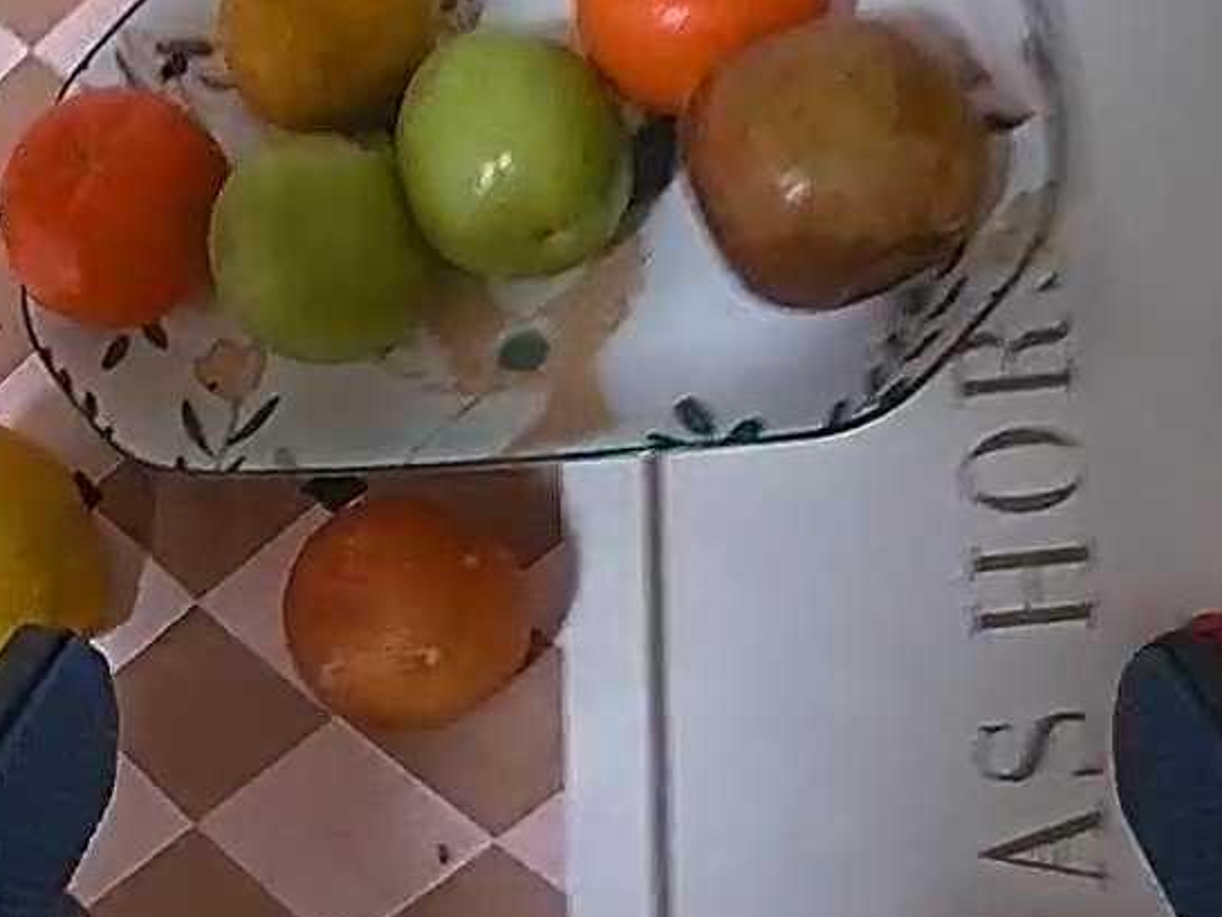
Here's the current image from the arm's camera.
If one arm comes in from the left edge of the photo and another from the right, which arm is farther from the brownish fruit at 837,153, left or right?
left

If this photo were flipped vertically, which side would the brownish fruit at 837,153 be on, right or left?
right

